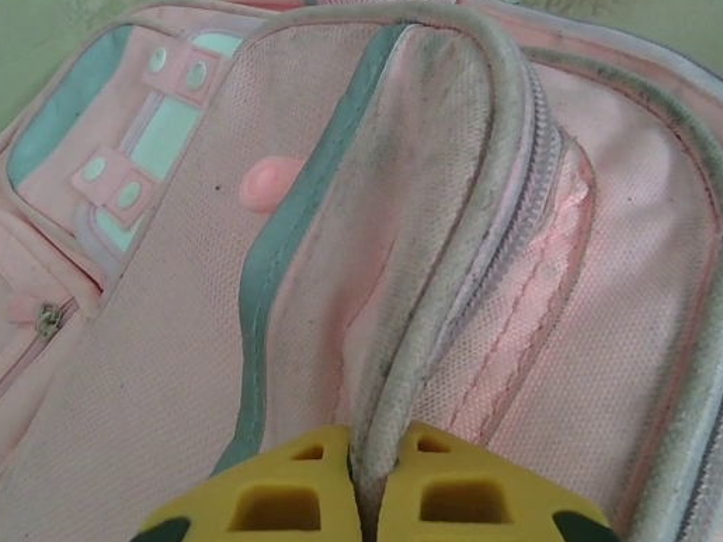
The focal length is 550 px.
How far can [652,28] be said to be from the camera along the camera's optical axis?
0.377 meters

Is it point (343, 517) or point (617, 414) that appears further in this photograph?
point (617, 414)

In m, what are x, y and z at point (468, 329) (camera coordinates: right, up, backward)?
(0.019, -0.010, -0.100)

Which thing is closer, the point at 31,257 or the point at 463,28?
the point at 463,28

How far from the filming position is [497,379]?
10.5 cm

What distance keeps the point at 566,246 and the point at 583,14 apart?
1.118ft

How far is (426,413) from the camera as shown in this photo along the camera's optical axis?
97 millimetres

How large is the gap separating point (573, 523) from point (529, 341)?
0.050 m

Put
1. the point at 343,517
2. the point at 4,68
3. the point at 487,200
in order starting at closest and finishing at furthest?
the point at 343,517, the point at 487,200, the point at 4,68

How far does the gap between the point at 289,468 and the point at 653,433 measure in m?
0.068

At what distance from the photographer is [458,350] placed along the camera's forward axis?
99 millimetres

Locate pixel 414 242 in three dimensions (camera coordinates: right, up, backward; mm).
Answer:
(9, 5, -95)

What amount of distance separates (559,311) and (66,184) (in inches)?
11.10

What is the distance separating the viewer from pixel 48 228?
0.293 m

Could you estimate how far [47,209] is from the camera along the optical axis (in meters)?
0.298

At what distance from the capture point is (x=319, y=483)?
7.2 cm

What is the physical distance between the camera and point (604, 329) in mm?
109
